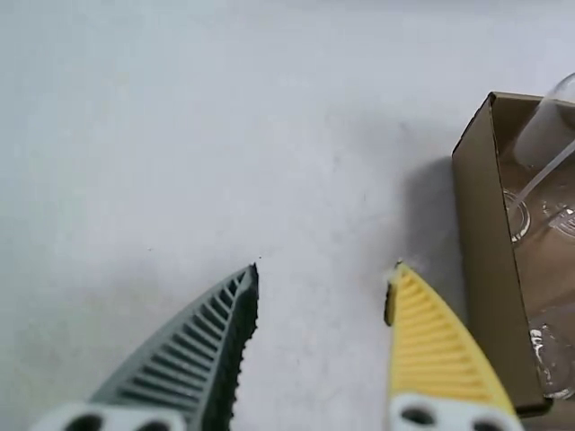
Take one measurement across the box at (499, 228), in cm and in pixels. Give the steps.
Actual size ≈ 14.9 cm
Edges: (494, 92), (505, 387)
Size in the image = sqrt((505 - 494)^2 + (387 - 92)^2) = 295 px
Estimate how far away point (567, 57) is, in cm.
34.4
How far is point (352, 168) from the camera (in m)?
0.263
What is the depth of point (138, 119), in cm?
27.1
